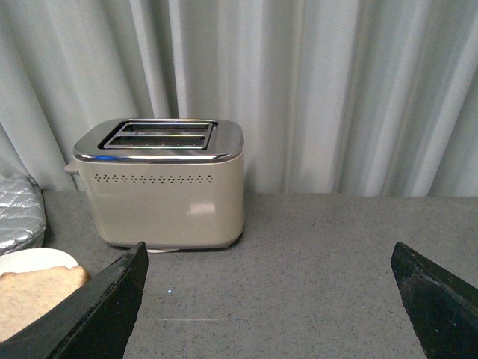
**Question:** how far left-right is the toaster at pixel <160, 182> relative to the hand
Answer in millimetres. Count left as positive.
**Answer:** +120

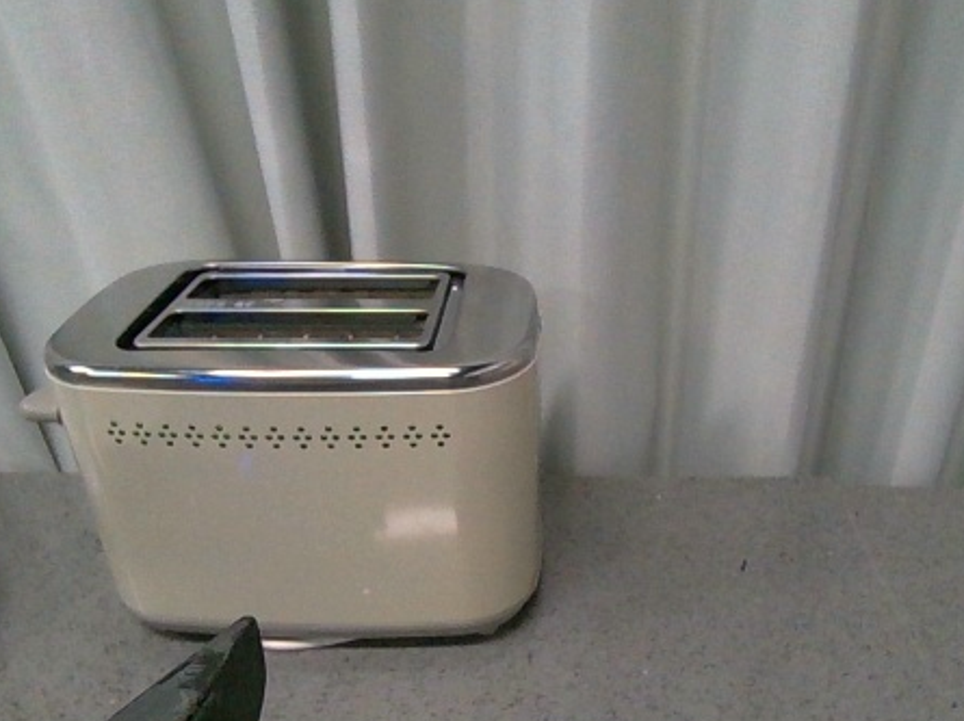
**Question:** how far left-right is the toaster at pixel <313, 449> relative to the hand
Answer in millimetres. Count left as positive.
**Answer:** +115

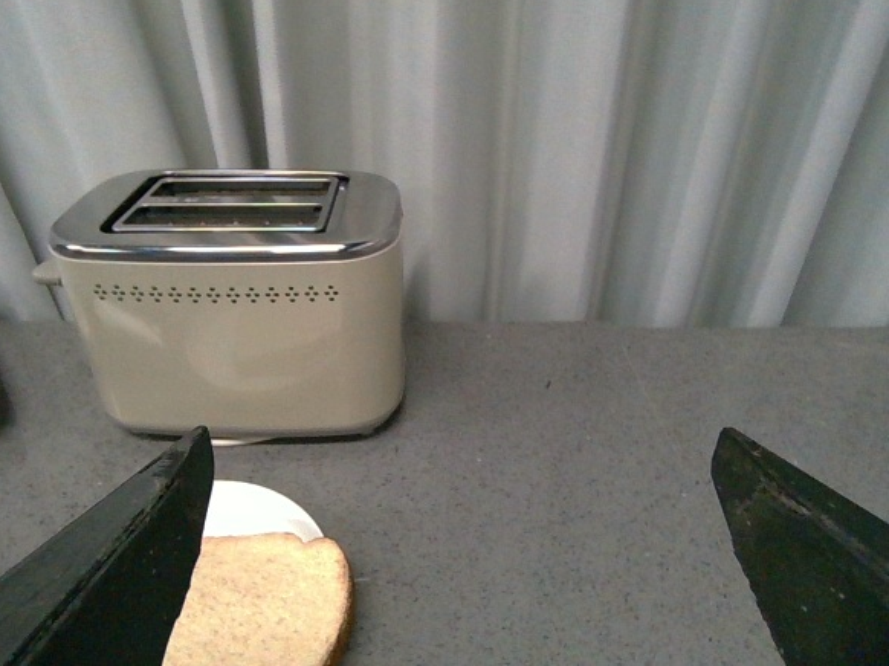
**Question:** how far left-right is the toaster at pixel <239, 316> relative to the hand
Answer in millimetres. Count left as positive.
**Answer:** +122

